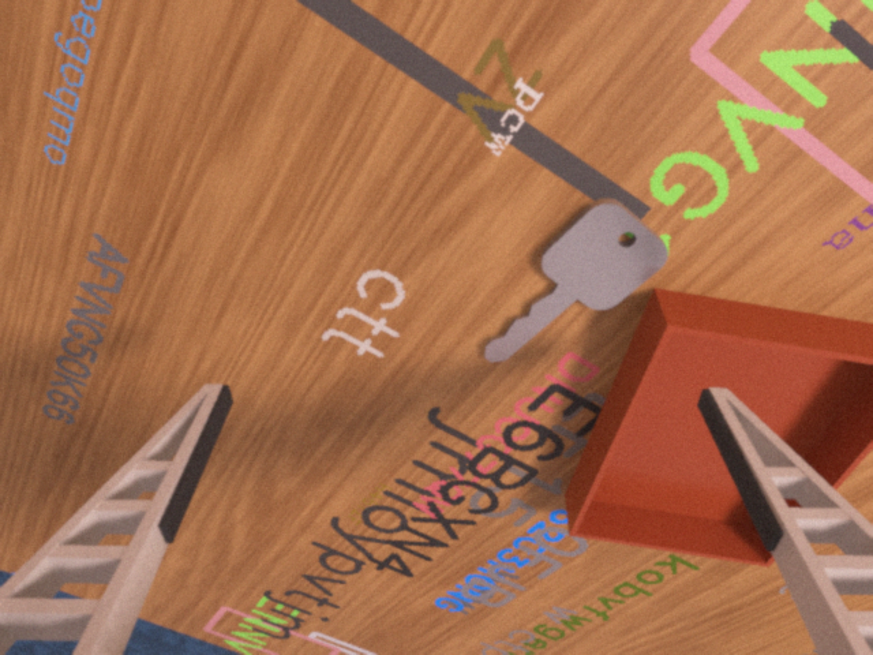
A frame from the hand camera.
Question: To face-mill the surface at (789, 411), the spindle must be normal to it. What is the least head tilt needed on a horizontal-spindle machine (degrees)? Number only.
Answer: 90

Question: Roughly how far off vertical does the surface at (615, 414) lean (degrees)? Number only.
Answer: 0

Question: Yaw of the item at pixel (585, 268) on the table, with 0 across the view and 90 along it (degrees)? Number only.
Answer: 52

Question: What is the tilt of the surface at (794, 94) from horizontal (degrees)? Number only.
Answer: 0

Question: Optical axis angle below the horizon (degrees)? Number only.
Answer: 53

